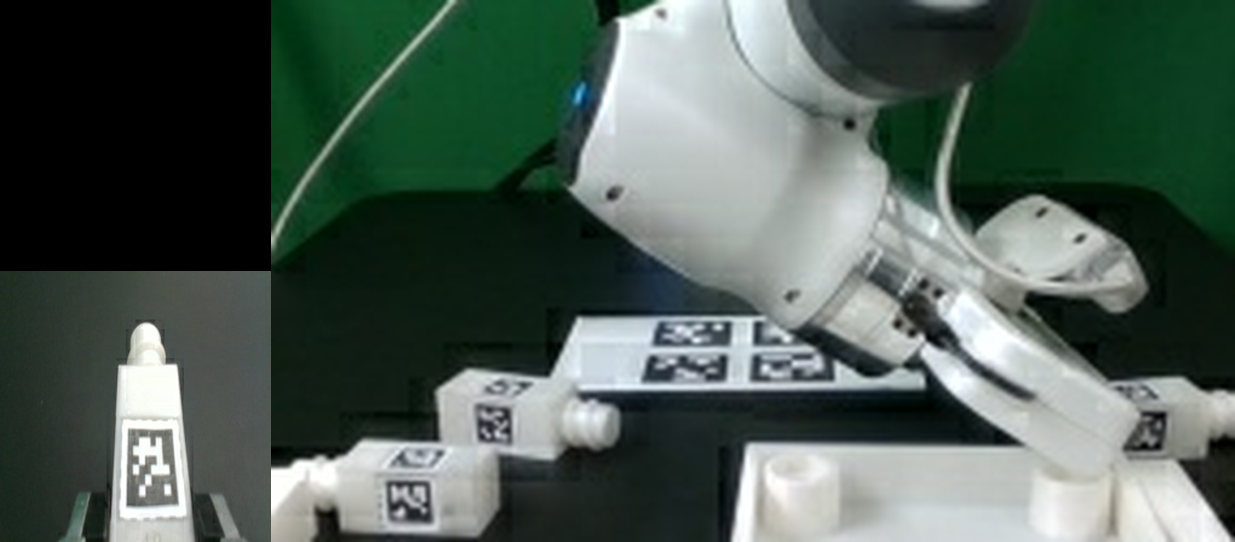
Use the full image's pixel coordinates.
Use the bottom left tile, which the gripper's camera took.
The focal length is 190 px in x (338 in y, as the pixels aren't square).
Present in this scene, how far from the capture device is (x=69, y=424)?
0.123 m

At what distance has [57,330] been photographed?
0.154 meters

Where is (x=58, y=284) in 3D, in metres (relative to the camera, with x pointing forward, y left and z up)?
(0.176, 0.072, 0.062)

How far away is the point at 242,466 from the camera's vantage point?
0.110 meters

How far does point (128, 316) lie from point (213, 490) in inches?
3.90

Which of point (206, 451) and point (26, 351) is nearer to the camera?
point (206, 451)

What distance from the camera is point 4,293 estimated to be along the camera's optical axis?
0.568ft

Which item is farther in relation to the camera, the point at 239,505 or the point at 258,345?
the point at 258,345

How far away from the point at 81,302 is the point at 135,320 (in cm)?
4.8

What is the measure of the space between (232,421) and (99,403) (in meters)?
0.086

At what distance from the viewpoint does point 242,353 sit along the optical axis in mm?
141

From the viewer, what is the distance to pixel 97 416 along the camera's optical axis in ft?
0.408

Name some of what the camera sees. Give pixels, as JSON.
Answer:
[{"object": "leg", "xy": [150, 406]}]

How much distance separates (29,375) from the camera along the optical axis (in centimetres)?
13.8

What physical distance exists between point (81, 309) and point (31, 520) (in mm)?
102

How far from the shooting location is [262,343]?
145 millimetres

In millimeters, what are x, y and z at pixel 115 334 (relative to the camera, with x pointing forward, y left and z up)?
(151, 17, 31)

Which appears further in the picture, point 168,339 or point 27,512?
point 168,339
